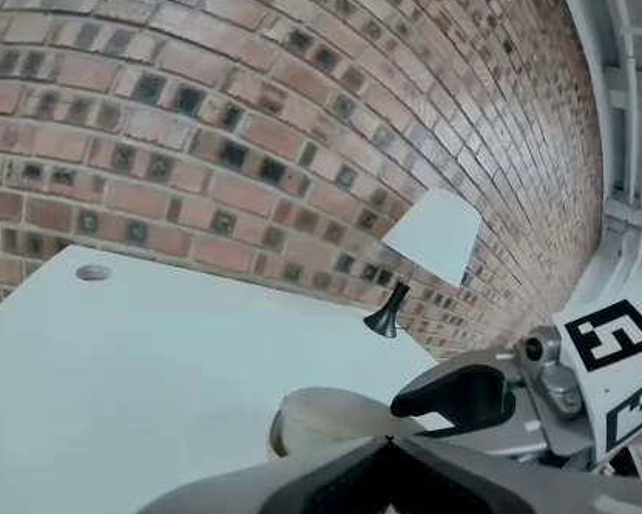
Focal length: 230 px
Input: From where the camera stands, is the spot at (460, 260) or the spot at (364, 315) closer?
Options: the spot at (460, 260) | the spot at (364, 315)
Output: the spot at (460, 260)
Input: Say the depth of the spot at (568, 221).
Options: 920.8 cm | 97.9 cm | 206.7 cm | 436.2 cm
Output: 97.9 cm
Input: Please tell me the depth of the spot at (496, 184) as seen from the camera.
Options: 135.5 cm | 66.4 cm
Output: 66.4 cm
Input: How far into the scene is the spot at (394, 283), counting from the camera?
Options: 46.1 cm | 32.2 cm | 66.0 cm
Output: 66.0 cm
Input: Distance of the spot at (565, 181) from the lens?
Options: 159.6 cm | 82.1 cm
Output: 82.1 cm
